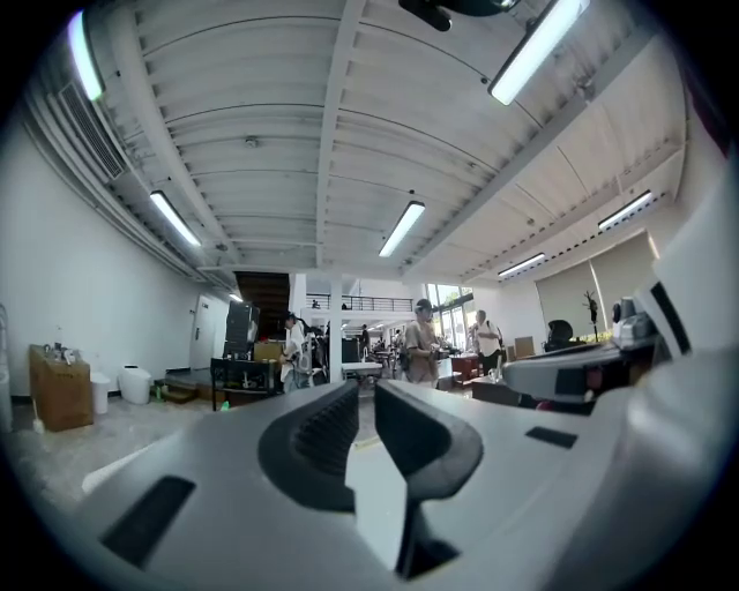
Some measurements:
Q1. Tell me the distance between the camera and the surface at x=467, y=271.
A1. It's 424 centimetres away.

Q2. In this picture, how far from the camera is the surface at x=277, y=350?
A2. Estimated at 291 centimetres.

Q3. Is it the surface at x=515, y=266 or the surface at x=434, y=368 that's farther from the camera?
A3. That's the surface at x=515, y=266.

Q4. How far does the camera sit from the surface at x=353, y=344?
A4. It's 354 centimetres away.

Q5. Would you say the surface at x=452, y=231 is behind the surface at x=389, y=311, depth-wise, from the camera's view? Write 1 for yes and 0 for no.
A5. 0

